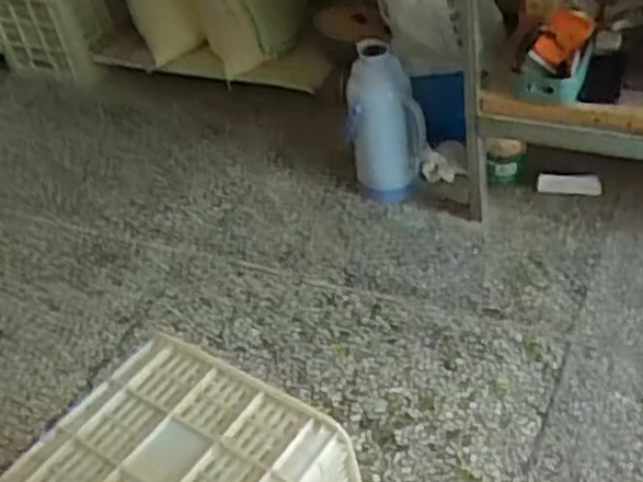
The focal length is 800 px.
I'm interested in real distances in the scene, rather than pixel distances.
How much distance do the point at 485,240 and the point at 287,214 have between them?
503 millimetres

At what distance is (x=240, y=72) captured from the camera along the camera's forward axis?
2.384 metres

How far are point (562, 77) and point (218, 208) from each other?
0.943 m

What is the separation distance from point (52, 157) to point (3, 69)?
0.472 meters

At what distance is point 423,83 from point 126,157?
885mm

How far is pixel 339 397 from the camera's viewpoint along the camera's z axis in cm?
159.8

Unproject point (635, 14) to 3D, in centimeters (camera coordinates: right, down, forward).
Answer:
(75.5, -54.5, 186.5)

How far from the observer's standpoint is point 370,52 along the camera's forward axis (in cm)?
182.0

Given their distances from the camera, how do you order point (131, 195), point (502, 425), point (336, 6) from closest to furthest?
point (502, 425), point (131, 195), point (336, 6)

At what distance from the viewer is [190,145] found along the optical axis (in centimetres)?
227.4

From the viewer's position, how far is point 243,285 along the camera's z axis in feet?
6.135

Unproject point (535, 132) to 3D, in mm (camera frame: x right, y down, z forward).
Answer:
(468, -239, 1723)

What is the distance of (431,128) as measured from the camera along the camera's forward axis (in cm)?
198.5

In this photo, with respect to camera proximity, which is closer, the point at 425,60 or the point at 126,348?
the point at 126,348

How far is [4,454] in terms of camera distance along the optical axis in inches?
64.45

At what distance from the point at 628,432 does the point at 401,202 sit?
2.655 ft

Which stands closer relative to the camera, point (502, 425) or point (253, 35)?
point (502, 425)

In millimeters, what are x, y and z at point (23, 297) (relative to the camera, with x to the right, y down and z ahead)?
(-689, 131, 1953)

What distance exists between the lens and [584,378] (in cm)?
153.6

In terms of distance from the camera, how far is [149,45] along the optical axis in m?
2.558

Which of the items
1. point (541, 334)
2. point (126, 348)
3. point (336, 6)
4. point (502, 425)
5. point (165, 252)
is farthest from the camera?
point (336, 6)

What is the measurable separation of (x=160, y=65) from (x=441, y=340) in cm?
139.8

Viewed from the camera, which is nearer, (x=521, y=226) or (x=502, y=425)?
(x=502, y=425)
